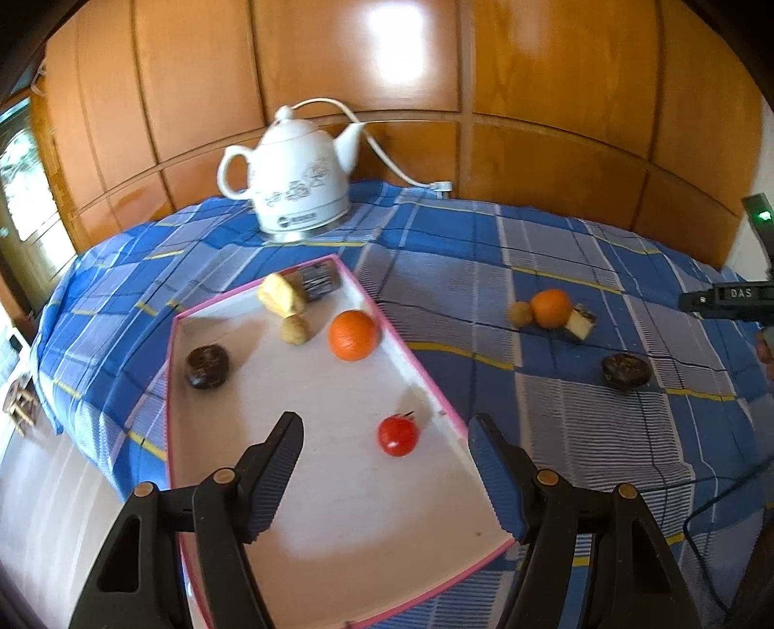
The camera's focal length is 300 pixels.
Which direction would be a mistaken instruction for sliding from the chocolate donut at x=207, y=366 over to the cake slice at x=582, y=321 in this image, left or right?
Left.

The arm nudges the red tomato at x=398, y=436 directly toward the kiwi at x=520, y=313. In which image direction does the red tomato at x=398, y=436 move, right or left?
Right.

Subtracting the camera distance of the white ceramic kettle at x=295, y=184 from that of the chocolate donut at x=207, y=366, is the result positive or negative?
Negative.

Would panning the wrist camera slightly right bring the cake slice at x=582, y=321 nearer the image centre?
Yes.

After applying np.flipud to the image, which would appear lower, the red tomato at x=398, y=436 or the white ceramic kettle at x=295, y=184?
The white ceramic kettle.

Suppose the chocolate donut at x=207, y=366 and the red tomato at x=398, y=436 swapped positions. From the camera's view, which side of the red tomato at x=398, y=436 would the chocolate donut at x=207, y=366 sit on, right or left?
Right.

